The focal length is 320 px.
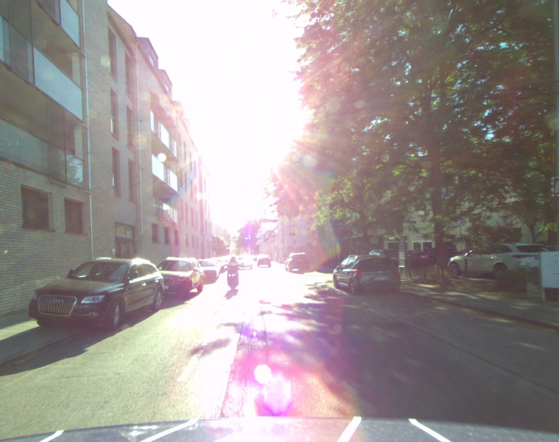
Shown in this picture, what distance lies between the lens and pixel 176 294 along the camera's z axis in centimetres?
1207

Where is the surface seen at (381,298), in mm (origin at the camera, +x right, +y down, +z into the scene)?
(3408, 2685, 10954)

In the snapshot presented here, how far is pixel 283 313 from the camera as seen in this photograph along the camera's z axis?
8.40 m

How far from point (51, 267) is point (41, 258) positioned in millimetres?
526

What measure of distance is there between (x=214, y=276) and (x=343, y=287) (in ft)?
31.6

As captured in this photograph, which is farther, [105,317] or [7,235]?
[7,235]

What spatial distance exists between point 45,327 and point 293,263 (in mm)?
24287

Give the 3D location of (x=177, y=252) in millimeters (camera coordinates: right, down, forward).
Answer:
(-8461, 2574, 24924)

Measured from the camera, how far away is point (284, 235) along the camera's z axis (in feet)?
165

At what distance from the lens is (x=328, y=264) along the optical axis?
32.9 metres

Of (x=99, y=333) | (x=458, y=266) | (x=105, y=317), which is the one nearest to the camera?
(x=105, y=317)

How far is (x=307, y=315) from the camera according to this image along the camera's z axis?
318 inches

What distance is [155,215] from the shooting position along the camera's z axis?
67.8 ft

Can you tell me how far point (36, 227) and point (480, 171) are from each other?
14.7 metres

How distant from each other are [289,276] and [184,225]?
11.5 metres

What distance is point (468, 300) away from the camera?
9.16 meters

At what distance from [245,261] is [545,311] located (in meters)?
30.7

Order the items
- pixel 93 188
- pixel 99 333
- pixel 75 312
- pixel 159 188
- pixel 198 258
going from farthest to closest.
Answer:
pixel 198 258 → pixel 159 188 → pixel 93 188 → pixel 99 333 → pixel 75 312

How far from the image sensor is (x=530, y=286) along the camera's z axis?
349 inches

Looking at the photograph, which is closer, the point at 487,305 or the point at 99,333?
the point at 99,333

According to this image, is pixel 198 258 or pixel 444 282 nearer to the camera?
pixel 444 282

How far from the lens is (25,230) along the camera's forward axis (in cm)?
903

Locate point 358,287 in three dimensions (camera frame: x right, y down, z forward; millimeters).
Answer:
(2806, 2482, 11715)
